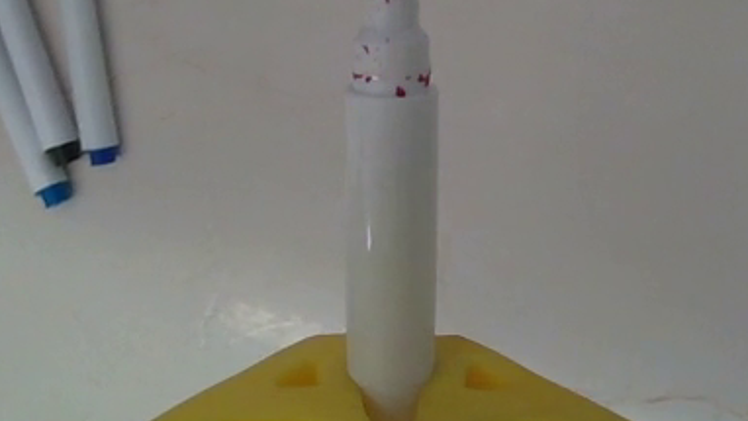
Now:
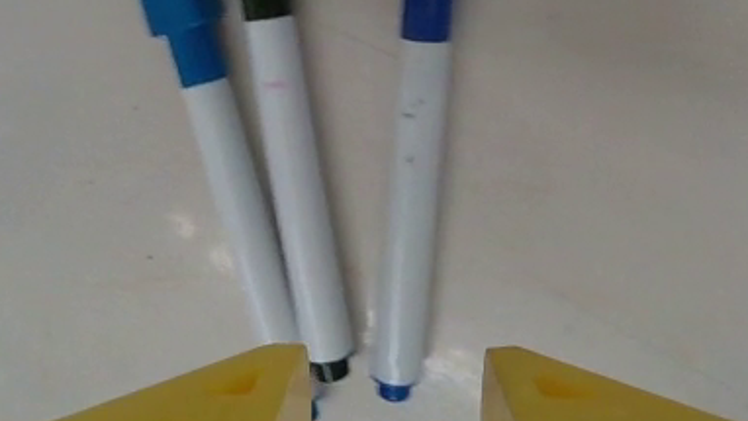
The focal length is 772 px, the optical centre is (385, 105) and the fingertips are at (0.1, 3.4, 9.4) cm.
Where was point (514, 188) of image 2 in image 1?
out of view
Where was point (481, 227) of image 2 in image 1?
[127, 25]
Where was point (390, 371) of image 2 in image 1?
[90, 138]
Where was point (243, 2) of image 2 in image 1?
out of view
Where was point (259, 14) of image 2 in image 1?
out of view
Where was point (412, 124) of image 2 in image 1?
out of view
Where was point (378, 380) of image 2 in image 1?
[87, 150]
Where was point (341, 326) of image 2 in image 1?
[64, 119]
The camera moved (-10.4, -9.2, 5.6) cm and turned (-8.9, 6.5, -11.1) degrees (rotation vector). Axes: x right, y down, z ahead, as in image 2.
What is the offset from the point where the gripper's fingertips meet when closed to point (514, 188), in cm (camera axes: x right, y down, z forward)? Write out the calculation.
Same point in image 1: out of view, so can't triangulate
Depth ≈ 14.1 cm
Right of the camera = (x - centre x) · depth / focal length = (514 - 385) · 14.1 / 772 = 2.4 cm
Down from the camera = (y - centre y) · depth / focal length = (188 - 105) · 14.1 / 772 = 1.5 cm
From the fingertips = (right, down, depth) - fingertips = (2.4, 1.5, 14.1) - (0.1, 3.4, 9.4) = (2.3, -1.9, 4.7) cm
If I closed now, would that point be between the fingertips? no
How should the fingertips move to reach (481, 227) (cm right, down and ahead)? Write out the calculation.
Same point in image 1: (127, 25)
Lens distortion: small
Corrected for the turn = (127, 25) rotated by (8.9, -6.5, 11.1) degrees = (49, -167)
Parallax in x = 49 - 481 = -432 px
Pixels from centre = 49 - 385 = -336 px
Depth = (focal length · move right - pixels from centre · move ahead) / parallax = (772 · (-10.4) - (-336) · 5.6) / (-432) = (-8028.8 - (-1881.6)) / (-432) = -6147.2 / (-432) = 14.2 cm
Right of the camera = (x - centre x) · depth / focal length = (481 - 385) · 14.2 / 772 = 1.8 cm
Down from the camera = (y - centre y) · depth / focal length = (227 - 105) · 14.2 / 772 = 2.2 cm
From the fingertips = (right, down, depth) - fingertips = (1.8, 2.2, 14.2) - (0.1, 3.4, 9.4) = (1.7, -1.2, 4.8) cm
If I closed now, would that point be between the fingertips? no
